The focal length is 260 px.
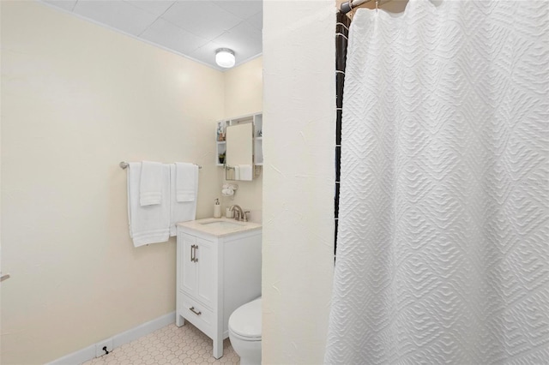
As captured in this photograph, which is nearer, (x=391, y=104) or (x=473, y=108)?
(x=473, y=108)

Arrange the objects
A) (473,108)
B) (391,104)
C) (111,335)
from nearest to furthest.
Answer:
(473,108)
(391,104)
(111,335)

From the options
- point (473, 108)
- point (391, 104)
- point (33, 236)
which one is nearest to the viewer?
point (473, 108)

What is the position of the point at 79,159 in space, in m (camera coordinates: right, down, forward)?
(-1.34, -0.16, 1.77)

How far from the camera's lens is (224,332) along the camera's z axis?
6.15 ft

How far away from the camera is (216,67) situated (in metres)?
2.56

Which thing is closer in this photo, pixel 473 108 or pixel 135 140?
pixel 473 108

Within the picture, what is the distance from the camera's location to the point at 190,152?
7.82ft

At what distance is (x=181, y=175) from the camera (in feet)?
7.32

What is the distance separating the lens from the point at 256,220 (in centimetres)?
235

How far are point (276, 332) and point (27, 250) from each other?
5.60 ft

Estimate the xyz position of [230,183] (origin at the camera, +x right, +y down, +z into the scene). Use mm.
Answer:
(-441, 13, 2580)

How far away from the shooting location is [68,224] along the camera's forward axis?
5.68 ft

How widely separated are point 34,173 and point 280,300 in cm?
176

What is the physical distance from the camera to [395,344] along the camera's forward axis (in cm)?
51

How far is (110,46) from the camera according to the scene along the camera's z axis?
1.91 m

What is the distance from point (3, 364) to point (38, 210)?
35.2 inches

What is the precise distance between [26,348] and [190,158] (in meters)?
1.65

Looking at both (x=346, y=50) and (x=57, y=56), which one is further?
(x=57, y=56)

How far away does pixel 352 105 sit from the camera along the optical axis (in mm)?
586

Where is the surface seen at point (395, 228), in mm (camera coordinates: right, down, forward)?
(251, 96, 539)

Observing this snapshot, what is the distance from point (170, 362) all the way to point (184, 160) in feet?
5.08

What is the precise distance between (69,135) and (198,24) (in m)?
1.18
